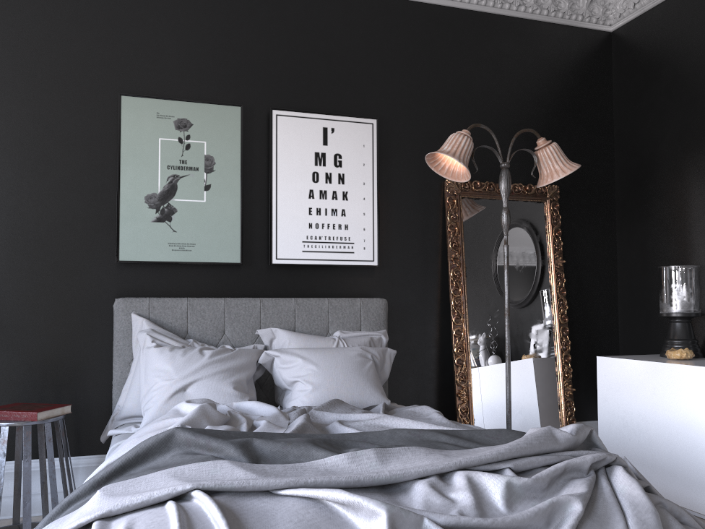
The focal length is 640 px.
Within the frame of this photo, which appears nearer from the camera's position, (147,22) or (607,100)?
(147,22)

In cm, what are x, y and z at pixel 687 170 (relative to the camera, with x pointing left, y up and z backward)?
(-240, 67, -461)

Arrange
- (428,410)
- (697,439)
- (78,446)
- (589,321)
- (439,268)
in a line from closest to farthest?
(428,410)
(697,439)
(78,446)
(439,268)
(589,321)

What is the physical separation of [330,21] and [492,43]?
1.31 meters

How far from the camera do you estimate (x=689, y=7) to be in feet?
15.2

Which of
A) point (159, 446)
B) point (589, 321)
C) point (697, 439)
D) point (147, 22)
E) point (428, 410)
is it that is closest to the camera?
point (159, 446)

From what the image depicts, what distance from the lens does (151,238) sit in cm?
408

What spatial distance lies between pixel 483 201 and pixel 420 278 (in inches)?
30.8

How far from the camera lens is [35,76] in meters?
3.98

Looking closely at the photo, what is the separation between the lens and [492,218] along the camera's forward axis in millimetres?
4869

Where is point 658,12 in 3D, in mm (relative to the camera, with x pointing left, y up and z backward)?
(-2321, 1909, -4911)

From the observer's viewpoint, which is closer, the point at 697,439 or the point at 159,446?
the point at 159,446

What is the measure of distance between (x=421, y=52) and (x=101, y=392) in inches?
129

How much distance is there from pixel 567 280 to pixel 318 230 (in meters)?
2.09

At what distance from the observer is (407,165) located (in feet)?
15.5

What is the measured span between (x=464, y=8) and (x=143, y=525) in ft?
14.6

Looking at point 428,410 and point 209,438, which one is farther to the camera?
point 428,410

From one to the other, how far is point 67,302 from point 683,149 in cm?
434

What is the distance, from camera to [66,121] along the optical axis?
4019mm

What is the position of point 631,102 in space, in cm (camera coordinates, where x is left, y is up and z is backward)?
(-223, 129, -515)

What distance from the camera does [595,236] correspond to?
205 inches

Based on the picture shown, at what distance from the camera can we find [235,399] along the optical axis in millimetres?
3434

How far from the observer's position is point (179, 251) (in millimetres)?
4128
